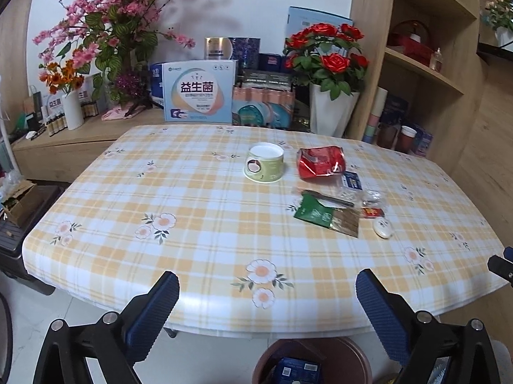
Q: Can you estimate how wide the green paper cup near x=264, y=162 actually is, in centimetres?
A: approx. 7.4 cm
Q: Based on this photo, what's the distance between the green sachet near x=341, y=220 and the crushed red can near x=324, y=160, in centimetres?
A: approx. 15.2 cm
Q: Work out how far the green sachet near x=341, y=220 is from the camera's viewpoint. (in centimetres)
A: approx. 35.1 cm
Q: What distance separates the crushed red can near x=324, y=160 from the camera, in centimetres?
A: approx. 44.3 cm
